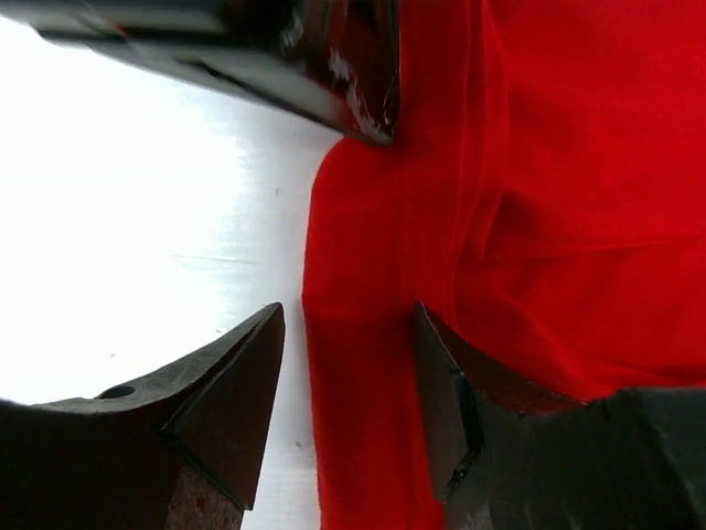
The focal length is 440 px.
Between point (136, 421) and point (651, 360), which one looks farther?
point (651, 360)

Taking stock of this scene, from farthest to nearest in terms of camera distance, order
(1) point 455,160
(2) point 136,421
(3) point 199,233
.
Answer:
(3) point 199,233
(1) point 455,160
(2) point 136,421

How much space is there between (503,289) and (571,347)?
35 mm

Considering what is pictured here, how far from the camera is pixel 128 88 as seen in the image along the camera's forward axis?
15.2 cm

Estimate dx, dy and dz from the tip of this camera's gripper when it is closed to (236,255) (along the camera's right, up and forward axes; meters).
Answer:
(-0.041, 0.021, 0.011)

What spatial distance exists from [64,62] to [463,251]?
0.155 meters

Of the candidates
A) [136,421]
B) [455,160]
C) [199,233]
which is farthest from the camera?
[199,233]

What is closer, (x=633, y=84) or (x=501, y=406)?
(x=501, y=406)

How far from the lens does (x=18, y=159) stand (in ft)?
0.507

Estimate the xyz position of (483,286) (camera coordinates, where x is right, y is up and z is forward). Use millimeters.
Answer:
(43, -8, 153)

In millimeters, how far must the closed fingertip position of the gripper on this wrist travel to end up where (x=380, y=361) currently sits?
20

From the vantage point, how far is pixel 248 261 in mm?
160

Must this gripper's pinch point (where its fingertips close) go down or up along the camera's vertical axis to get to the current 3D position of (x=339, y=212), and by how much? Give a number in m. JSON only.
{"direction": "up", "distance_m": 0.035}

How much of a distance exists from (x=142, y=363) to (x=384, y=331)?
0.094 metres

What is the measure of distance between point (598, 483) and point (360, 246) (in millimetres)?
110

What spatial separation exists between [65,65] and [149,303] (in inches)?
3.48

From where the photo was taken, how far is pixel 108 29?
0.200 ft

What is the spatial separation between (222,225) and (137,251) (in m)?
0.033

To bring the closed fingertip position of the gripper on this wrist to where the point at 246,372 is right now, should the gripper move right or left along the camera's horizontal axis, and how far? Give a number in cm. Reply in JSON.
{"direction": "left", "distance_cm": 2.2}

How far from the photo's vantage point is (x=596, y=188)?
15.1 cm

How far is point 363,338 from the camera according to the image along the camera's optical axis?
0.496 ft

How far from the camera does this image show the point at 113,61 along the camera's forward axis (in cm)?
15.1

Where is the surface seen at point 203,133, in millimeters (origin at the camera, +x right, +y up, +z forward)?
(-57, 46, 154)

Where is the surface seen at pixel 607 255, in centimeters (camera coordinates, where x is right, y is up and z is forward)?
(8.8, 0.3, 15.5)

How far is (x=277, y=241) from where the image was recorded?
0.160m

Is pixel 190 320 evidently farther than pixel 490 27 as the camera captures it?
Yes

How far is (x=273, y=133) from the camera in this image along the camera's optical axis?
154 millimetres
